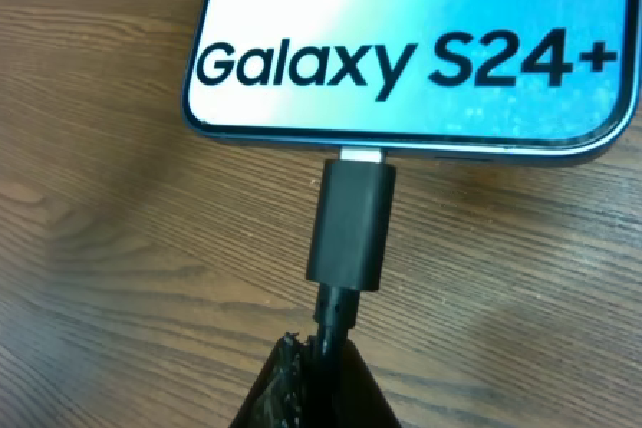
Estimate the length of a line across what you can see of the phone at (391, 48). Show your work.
Physical size: about 7.4 cm
Edges: (193, 48), (641, 48)
Size in the image = 641 - 193 = 448 px
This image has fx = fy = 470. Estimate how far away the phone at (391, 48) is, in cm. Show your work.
Distance = focal length * physical size / size in the image = 470 * 7.4 / 448 = 7.8 cm
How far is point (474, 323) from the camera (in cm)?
22.0
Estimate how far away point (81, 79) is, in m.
0.393
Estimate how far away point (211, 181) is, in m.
0.307
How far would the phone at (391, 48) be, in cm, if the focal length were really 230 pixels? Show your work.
Distance = focal length * physical size / size in the image = 230 * 7.4 / 448 = 3.8 cm
